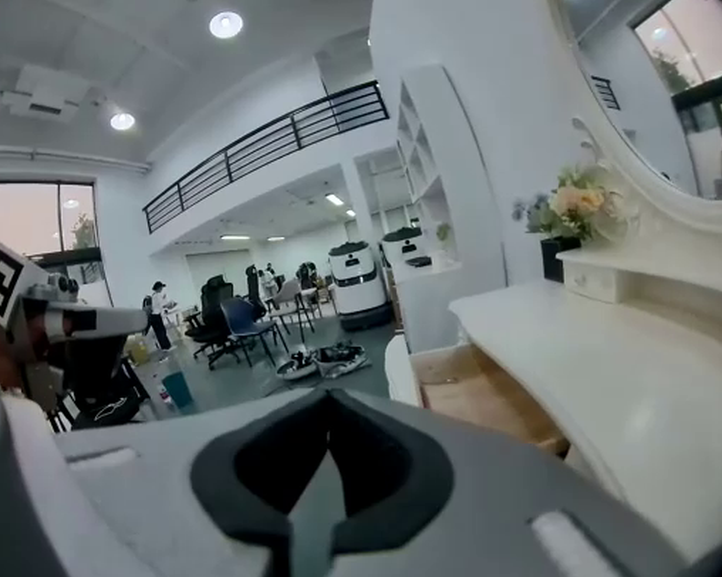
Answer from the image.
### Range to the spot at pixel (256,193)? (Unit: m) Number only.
3.299

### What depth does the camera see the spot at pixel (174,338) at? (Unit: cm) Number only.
346.3

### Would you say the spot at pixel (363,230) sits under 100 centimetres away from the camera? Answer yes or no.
no

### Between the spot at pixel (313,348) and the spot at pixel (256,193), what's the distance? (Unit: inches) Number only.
111.6

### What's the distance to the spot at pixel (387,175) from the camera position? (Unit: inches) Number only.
166.4

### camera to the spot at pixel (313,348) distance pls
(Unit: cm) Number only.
243.4

